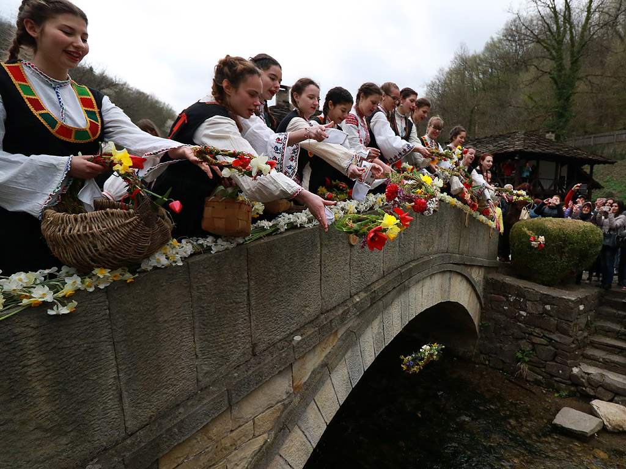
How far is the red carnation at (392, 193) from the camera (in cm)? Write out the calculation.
Edge pixels: (392, 183), (392, 201)
Real size ≈ 15.3 cm
Apparent size = 201 - 183 = 18 px
Focal length ≈ 370 px
Distance = focal length × real size / apparent size = 370 × 15.3 / 18 = 314.5 cm
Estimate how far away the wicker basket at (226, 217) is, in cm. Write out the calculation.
Edge pixels: (202, 218), (251, 218)
Real size ≈ 24.5 cm
Apparent size = 251 - 202 = 49 px
Distance = focal length × real size / apparent size = 370 × 24.5 / 49 = 185.0 cm
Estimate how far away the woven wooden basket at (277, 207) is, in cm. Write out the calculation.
Edge pixels: (263, 210), (292, 204)
Real size ≈ 20.2 cm
Apparent size = √((292 - 263)² + (210 - 204)²) = 30 px
Distance = focal length × real size / apparent size = 370 × 20.2 / 30 = 249.1 cm
